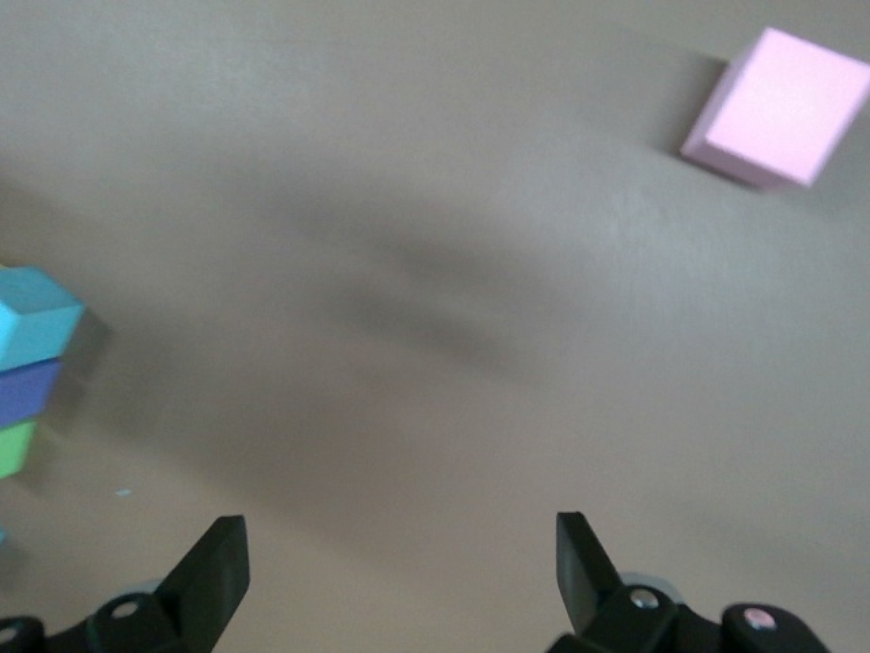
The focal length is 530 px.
### For this image, determine the depth of the pink block. Use cm. Round it. Write numbers in words.
Twenty-eight centimetres.

### The pink block - right of the hand or not? Reply YES or NO.
YES.

### camera to the cube near 41,312 distance pls
Use cm. Round it. Write numbers in words.
Forty-three centimetres.

### How much should the hand move up or down, in its own frame, to line up with the cube near 41,312 (cm)? Round it. Write numbers in words.
Four centimetres up.

### Do we move right or left to line up with the cube near 41,312?
Left.

